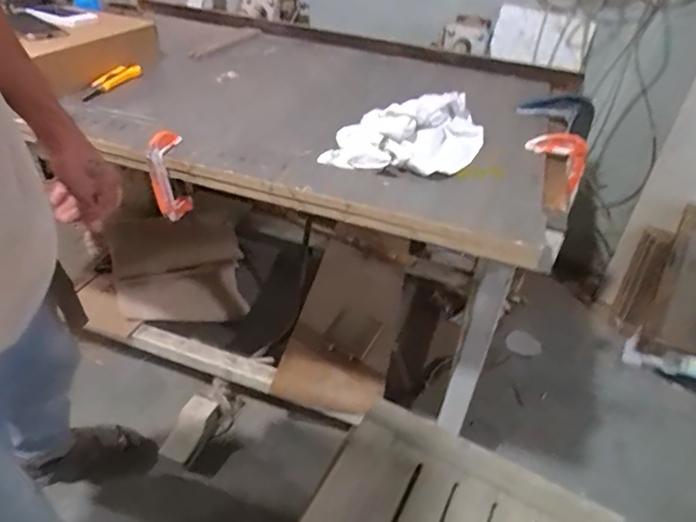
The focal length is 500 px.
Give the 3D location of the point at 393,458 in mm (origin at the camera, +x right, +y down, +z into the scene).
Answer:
(68, 296, 757)

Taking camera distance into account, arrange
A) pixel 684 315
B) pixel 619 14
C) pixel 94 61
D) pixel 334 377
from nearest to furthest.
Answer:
pixel 94 61
pixel 334 377
pixel 619 14
pixel 684 315

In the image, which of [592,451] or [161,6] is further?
[161,6]

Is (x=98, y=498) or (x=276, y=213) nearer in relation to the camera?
(x=98, y=498)

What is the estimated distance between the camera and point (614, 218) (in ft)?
5.487

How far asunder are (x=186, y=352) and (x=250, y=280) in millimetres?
485

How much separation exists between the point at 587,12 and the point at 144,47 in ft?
3.959

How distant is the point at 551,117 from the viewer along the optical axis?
1099mm

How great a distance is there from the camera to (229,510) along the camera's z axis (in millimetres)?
1156

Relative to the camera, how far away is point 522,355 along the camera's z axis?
5.136ft

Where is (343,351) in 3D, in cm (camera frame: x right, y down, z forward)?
(-1.2, 24.1, 134.1)

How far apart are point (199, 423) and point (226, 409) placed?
88mm

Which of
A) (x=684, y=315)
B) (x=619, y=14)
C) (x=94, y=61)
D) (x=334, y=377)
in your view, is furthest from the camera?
(x=684, y=315)

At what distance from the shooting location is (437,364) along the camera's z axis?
145.7 cm

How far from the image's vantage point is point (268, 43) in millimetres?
1369

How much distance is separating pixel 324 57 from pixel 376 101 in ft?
0.657

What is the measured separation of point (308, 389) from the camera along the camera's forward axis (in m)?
1.294

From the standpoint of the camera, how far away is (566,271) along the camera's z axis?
180.2cm

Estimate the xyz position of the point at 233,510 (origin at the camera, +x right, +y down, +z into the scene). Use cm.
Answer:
(-26.3, 57.3, 115.7)

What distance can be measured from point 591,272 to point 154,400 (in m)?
1.471

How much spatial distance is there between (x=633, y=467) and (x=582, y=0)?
1.272m

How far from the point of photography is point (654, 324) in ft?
5.287

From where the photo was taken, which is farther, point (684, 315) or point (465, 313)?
point (684, 315)
